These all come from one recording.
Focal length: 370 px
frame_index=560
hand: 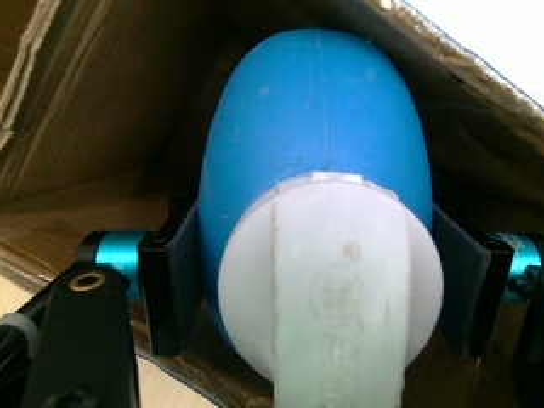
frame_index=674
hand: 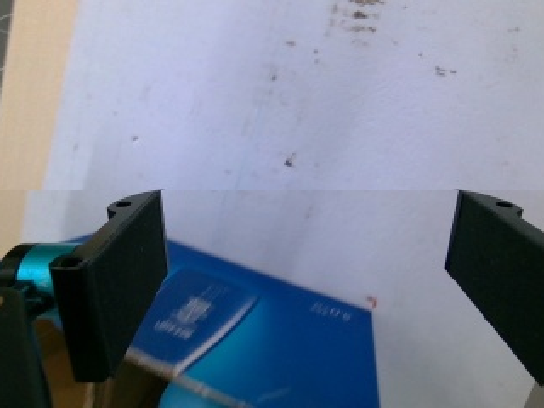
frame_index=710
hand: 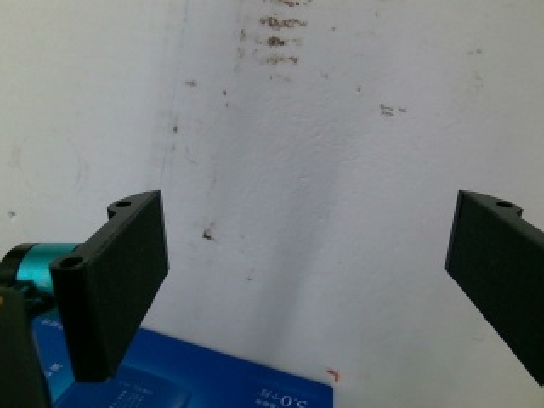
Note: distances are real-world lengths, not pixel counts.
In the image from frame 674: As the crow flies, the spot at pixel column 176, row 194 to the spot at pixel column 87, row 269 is 11.8 inches.
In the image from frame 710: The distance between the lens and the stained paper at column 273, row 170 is 9.6 inches.
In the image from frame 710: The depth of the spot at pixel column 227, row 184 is 9.9 inches.
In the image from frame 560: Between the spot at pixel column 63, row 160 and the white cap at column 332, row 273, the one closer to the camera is the white cap at column 332, row 273.
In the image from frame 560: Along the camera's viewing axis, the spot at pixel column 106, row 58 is 4.4 inches out.
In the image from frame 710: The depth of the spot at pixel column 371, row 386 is 10.4 inches.
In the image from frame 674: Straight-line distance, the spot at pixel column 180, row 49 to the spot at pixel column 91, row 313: 12.5 inches.
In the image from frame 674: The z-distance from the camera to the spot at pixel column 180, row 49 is 13.4 inches.
